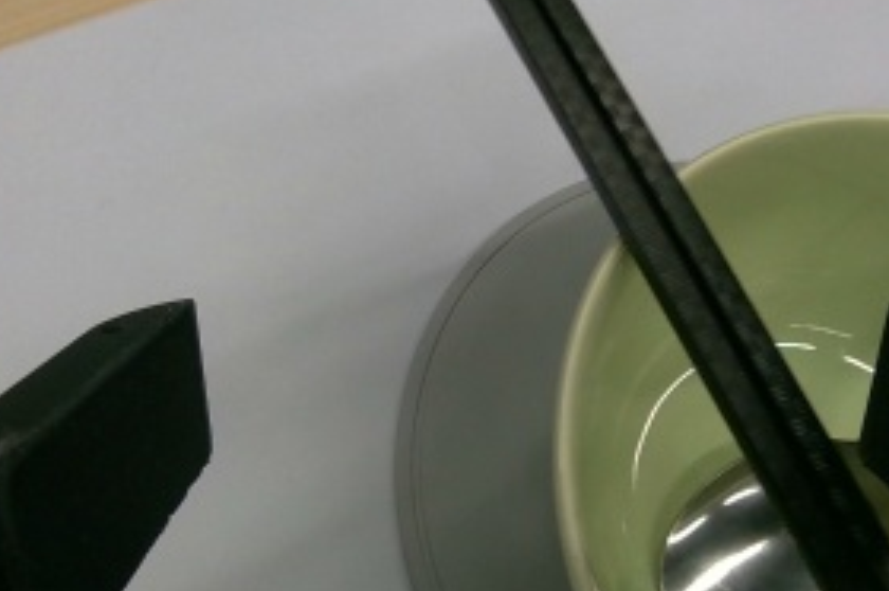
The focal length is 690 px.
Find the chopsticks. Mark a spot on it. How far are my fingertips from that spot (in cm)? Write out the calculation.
Where the fingertips would meet: at (532, 325), depth ≈ 11.4 cm
Chopsticks: at (687, 281), depth ≈ 9.5 cm
Ahead = object depth - fingertip depth = 9.5 - 11.4 = -1.9 cm
Right of the fingertips ≈ 2.0 cm
Down from the fingertips ≈ -0.7 cm
Distance = sqrt(ahead^2 + right^2 + down^2) = sqrt((-1.9)^2 + 2.0^2 + (-0.7)^2) = 2.8 cm
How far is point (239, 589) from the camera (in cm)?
15.1
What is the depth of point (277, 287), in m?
0.177
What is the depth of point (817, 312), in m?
0.155
